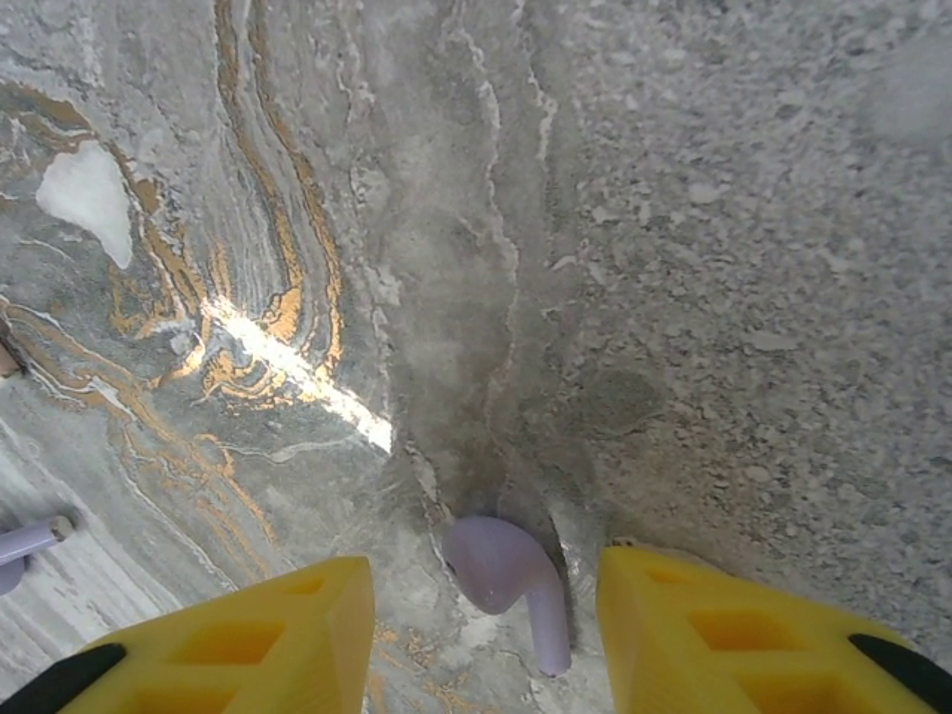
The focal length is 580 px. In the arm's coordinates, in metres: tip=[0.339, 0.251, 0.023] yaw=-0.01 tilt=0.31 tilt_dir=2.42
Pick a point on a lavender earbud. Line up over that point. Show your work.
Lavender earbud: at (497, 561)
Spot straight below the gripper: (484, 577)
Offset right in the image ~ 0.002 m
Offset up in the image ~ 0.003 m
Image right, in the arm's axes = (cos(yaw), sin(yaw)) = (cos(-0.01), sin(-0.01)) = (1.000, -0.010)
Image up, in the arm's axes = (-sin(yaw), cos(yaw)) = (0.010, 1.000)
Move = offset right * image right + offset up * image up = 0.002 * (1.000, -0.010) + 0.003 * (0.010, 1.000) = (0.002, 0.003) m
Goal = tip + move = (0.339, 0.251) + (0.002, 0.003) = (0.341, 0.254) m
Distance to move = sqrt(0.002**2 + 0.003**2) = 0.004 m
Already lined up (within 0.02 m)? 0.004 < 0.02, so yes
